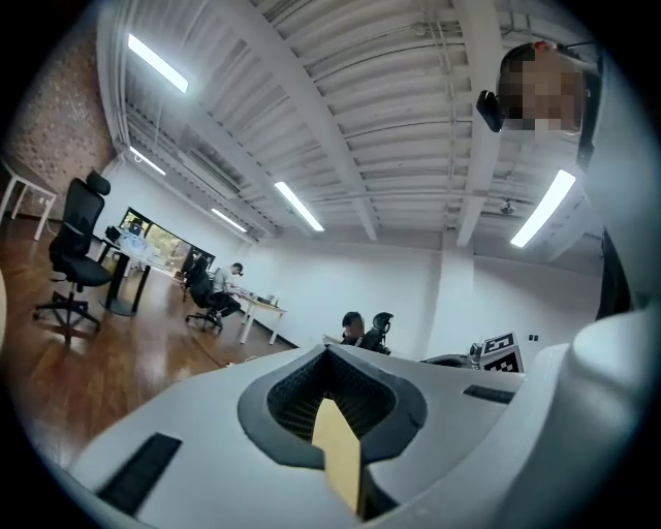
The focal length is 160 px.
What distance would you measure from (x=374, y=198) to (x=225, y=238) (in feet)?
16.648

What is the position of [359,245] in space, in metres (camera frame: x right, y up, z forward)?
(0.647, 0.426, 3.319)

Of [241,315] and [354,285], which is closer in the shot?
[354,285]

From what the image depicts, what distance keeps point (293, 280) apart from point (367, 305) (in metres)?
1.899

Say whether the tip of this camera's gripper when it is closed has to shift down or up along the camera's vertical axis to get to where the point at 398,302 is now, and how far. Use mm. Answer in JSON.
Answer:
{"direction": "down", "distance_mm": 593}

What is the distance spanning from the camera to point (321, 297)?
129.04 inches

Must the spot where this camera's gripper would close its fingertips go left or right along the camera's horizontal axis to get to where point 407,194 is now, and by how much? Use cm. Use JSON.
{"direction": "right", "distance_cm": 90.2}

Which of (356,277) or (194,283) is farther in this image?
(356,277)

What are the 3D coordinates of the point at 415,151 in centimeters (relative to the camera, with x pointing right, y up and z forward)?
(98.4, 130.7, 143.3)

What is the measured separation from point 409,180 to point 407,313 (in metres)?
2.069

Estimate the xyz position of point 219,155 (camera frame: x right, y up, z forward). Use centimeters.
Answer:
(-212.8, 212.0, 228.4)

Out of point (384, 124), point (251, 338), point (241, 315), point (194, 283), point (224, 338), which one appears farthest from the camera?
point (241, 315)

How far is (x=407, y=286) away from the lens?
2.577m

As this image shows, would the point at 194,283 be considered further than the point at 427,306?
No

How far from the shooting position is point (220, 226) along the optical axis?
15.346 feet

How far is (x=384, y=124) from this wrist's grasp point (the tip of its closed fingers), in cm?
201.1

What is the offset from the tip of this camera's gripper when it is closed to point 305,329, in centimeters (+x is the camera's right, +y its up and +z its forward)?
(-52.9, -130.2, 304.8)

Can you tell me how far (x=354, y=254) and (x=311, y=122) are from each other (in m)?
2.478

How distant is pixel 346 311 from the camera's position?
9.573 feet

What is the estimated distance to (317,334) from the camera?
2993mm

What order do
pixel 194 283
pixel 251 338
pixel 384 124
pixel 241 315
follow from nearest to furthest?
pixel 384 124, pixel 194 283, pixel 251 338, pixel 241 315

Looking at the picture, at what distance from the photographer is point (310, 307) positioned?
3299 millimetres

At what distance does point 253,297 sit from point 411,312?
277.5cm

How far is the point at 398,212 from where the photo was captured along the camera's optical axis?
251.5 cm

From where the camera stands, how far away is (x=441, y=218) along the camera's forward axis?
7.305ft

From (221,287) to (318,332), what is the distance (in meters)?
1.975

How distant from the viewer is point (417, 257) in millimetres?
2657
